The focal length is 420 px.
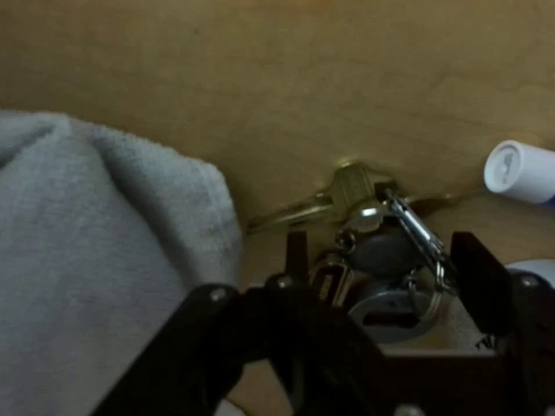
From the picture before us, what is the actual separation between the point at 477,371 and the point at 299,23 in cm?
10.3

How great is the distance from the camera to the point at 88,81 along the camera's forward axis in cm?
13.7

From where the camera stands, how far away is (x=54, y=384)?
0.433 feet

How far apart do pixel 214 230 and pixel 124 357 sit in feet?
0.174

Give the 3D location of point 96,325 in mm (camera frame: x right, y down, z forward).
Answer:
(-56, 36, 135)

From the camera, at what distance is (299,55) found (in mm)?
131

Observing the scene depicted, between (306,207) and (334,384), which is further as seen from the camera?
(306,207)

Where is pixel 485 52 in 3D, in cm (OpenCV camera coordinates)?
(6.6, -4.9, 13.0)

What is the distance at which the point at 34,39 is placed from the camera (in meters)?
0.129

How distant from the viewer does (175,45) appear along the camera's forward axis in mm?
130

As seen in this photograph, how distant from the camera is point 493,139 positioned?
150 millimetres

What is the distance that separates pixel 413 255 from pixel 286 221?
5.5 centimetres

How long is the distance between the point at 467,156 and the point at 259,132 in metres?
0.077

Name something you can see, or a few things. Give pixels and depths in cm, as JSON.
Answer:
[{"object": "light brown table", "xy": [273, 75], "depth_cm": 13.6}, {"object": "grey cloth", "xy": [54, 259], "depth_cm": 12.3}]

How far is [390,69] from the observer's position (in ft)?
0.440

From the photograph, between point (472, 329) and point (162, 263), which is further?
point (472, 329)

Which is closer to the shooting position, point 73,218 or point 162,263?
point 73,218

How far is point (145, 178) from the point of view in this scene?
0.460 feet
